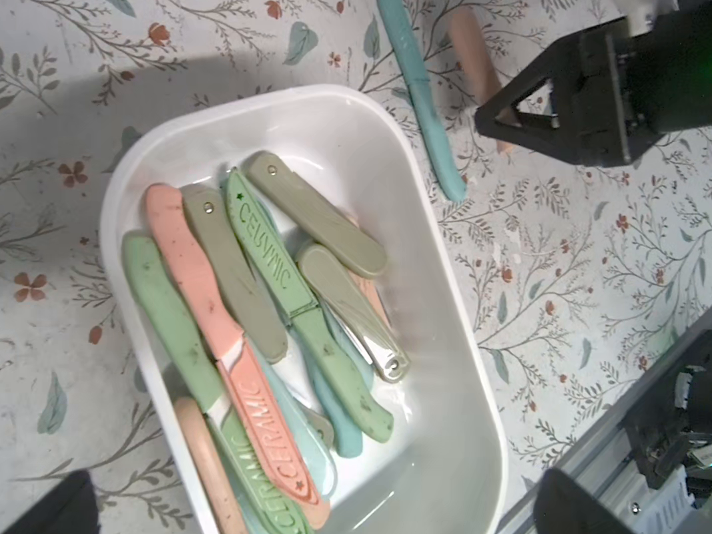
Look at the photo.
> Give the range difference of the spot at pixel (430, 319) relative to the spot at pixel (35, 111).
76 millimetres
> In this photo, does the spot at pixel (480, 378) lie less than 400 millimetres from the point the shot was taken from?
yes
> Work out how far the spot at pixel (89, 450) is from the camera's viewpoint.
207 millimetres
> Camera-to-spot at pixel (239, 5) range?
262 millimetres
